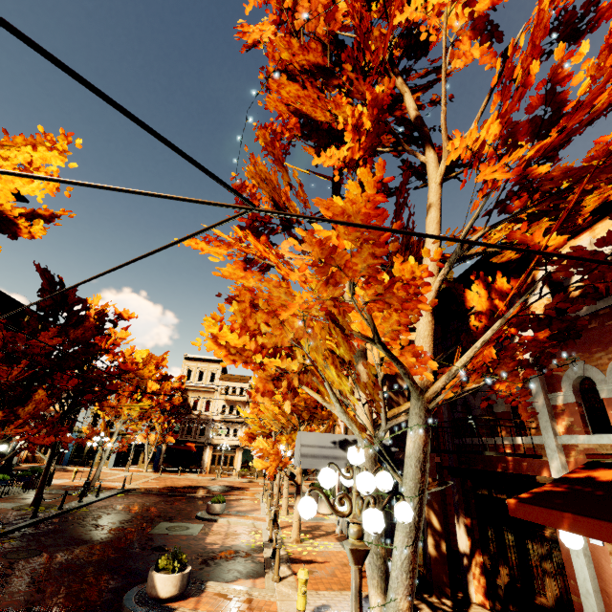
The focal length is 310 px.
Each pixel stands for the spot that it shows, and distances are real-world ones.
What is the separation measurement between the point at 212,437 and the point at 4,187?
120 ft

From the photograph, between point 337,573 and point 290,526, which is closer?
point 337,573

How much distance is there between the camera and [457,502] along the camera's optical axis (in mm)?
9672

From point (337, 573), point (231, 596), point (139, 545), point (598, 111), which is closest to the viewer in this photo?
point (598, 111)

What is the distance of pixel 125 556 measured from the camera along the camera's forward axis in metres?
10.6

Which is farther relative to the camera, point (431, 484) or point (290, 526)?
point (290, 526)

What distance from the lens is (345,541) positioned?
12.5 feet

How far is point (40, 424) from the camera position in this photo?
1288 centimetres

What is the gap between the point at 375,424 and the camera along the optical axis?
563cm

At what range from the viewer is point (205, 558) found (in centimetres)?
1081

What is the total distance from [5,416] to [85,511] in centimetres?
797

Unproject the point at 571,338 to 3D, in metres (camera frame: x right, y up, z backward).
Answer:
(2.84, -0.35, -3.28)

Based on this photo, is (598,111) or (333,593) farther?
(333,593)

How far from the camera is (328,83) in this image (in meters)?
6.04

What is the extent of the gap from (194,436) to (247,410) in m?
7.08

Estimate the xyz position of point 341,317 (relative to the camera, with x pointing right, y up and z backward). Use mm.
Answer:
(448, -149, -3822)

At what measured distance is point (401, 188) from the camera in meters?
6.39

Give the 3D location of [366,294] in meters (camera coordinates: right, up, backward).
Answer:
(0.69, 0.14, -3.47)

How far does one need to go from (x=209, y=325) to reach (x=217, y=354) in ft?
2.00

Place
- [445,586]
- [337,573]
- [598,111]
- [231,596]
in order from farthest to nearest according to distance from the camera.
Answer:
[337,573] > [445,586] > [231,596] > [598,111]

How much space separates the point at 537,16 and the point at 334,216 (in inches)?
93.8

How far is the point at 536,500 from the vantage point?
5277 millimetres

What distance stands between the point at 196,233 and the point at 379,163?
145cm
